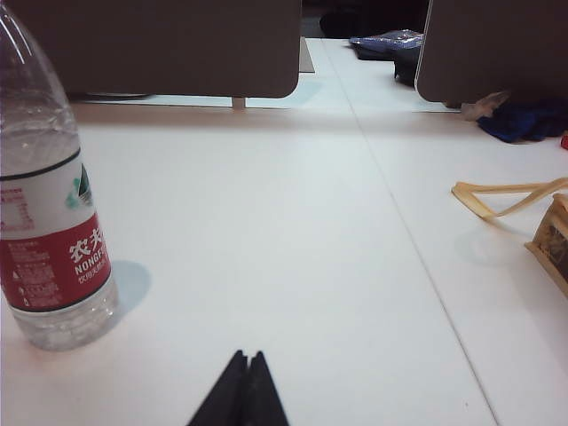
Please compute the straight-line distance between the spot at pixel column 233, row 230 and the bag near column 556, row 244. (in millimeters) 290 millimeters
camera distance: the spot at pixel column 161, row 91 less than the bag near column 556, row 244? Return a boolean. false
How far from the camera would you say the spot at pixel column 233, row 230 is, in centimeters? 39.3 centimeters
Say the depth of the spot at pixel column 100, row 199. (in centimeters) 43.5 centimeters
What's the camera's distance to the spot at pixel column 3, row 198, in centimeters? 20.8 centimeters
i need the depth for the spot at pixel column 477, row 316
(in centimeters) 30.8 centimeters
